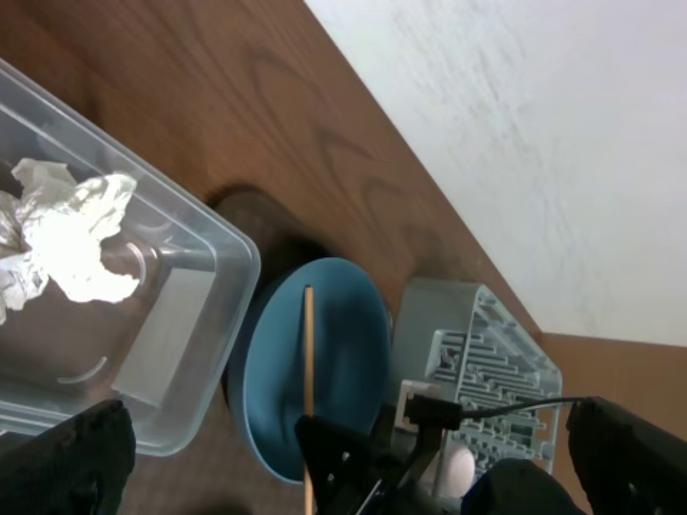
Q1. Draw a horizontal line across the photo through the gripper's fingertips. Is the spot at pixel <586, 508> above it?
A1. no

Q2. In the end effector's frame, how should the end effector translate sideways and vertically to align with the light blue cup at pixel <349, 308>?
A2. 0.1 inches to the right, 7.6 inches down

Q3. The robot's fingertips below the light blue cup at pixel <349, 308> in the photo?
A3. yes

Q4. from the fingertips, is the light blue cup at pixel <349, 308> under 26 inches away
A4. yes

